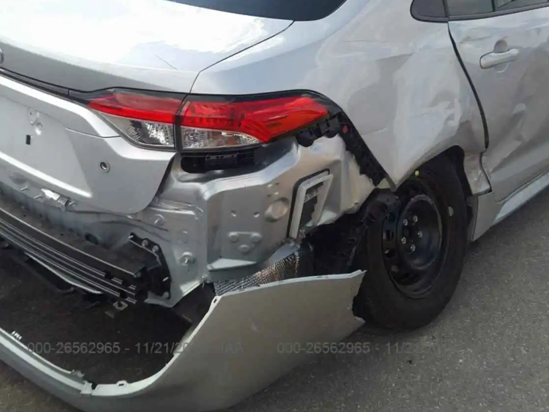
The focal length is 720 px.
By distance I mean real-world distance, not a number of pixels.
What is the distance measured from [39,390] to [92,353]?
22 cm

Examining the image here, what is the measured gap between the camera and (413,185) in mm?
2632

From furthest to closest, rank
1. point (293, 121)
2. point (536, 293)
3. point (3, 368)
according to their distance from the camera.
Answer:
point (536, 293) → point (3, 368) → point (293, 121)

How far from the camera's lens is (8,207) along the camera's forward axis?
94.5 inches

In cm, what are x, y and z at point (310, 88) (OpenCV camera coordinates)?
(10, -34, 206)

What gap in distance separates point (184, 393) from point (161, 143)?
715 millimetres

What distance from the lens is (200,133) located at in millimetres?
1937

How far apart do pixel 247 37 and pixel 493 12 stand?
123 centimetres

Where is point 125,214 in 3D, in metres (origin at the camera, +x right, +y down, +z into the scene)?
(-0.43, 0.02, 2.06)

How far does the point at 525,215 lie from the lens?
3.89 m

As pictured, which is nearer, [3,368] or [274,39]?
[274,39]

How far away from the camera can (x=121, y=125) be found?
1984 mm

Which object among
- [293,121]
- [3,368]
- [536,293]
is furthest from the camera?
[536,293]

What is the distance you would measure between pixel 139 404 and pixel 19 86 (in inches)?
40.2

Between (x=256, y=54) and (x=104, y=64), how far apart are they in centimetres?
43

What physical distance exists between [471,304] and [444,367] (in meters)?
0.47

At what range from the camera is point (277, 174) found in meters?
1.99

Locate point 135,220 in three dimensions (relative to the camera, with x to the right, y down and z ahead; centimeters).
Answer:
(-40, 4, 209)

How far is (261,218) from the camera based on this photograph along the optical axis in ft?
6.61

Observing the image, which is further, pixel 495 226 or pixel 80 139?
pixel 495 226

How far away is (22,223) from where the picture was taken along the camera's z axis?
91.1 inches

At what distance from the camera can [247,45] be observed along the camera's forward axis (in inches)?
81.2
